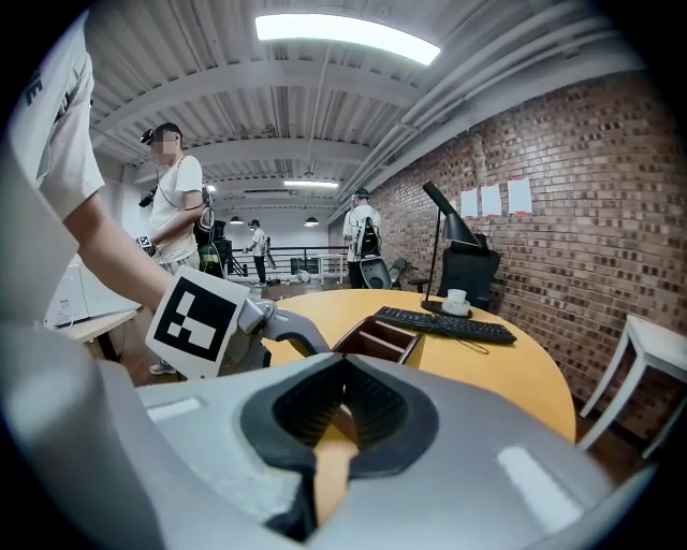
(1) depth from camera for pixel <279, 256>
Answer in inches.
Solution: approximately 181.8 inches
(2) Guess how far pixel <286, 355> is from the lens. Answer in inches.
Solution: approximately 14.1 inches
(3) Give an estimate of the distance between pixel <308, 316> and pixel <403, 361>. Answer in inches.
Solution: approximately 18.0 inches
